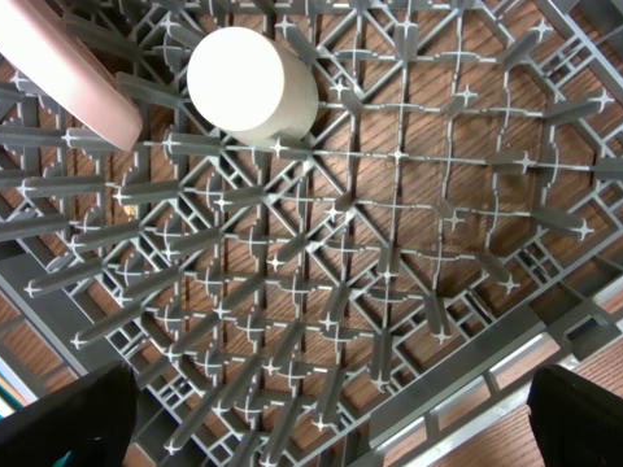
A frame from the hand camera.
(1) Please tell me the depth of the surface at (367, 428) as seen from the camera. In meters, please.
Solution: 0.361
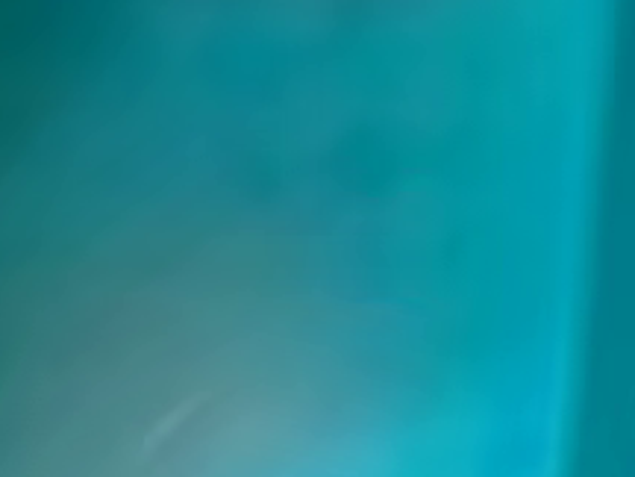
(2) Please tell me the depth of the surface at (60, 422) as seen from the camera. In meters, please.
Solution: 0.162
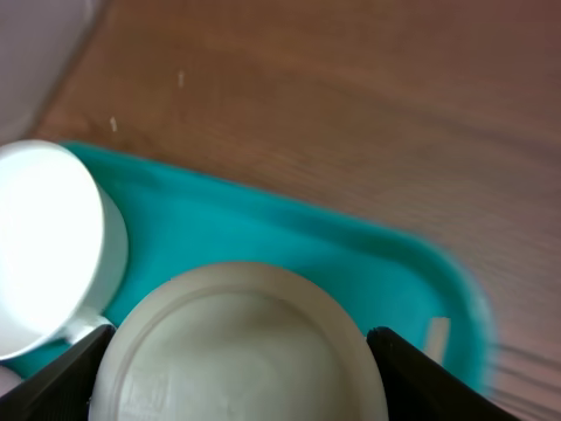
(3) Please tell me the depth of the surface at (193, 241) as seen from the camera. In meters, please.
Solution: 0.225
